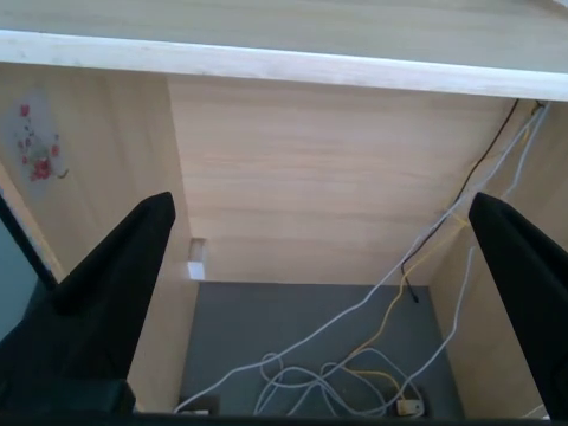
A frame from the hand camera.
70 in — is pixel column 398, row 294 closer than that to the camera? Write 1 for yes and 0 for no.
1
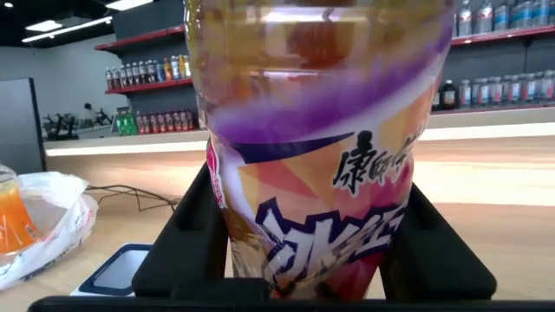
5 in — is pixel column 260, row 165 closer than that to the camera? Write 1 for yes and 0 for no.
1
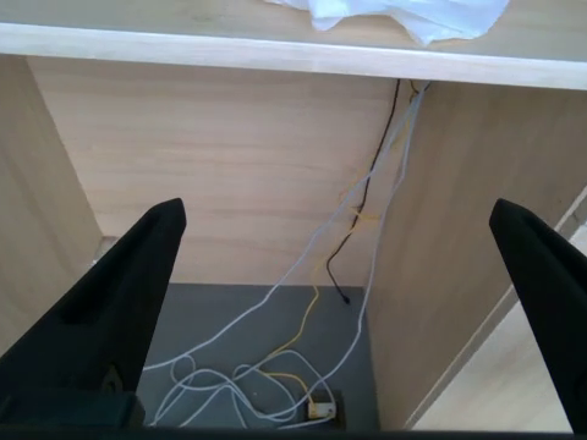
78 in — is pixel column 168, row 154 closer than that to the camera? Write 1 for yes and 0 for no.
1
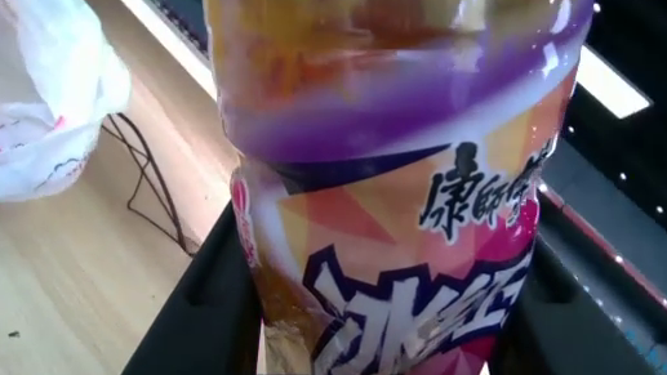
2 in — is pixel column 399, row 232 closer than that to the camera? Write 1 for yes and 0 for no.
0
